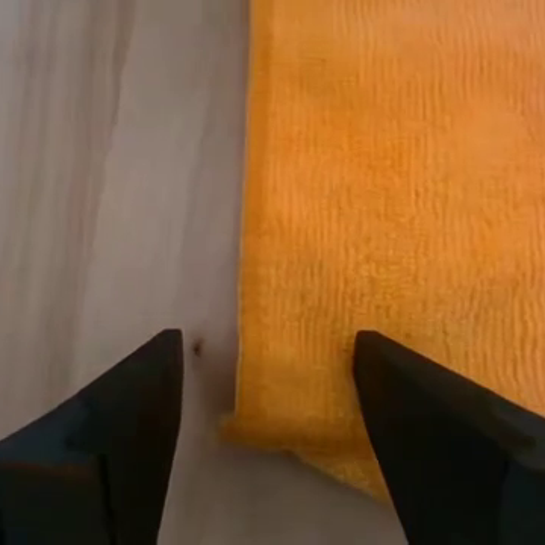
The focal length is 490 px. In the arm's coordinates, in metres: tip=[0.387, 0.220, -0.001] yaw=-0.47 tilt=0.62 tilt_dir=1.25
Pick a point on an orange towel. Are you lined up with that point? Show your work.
Orange towel: at (480, 217)
Going straight down, the gripper lands at: (280, 358)
Offset right in the picture: about 0.049 m
Offset up in the picture: about 0.033 m
Picture right, in the arm's axes = (cos(yaw), sin(yaw)) = (cos(-0.47), sin(-0.47)) = (0.892, -0.453)
Picture up, in the arm's axes = (-sin(yaw), cos(yaw)) = (0.453, 0.892)
Move = offset right * picture right + offset up * picture up = 0.049 * (0.892, -0.453) + 0.033 * (0.453, 0.892) = (0.059, 0.007) m
Target = tip + move = (0.387, 0.220) + (0.059, 0.007) = (0.446, 0.227) m
Length of the move = sqrt(0.059^2 + 0.007^2) = 0.059 m
Lined up (within 0.02 m)? 0.059 >= 0.02, so no
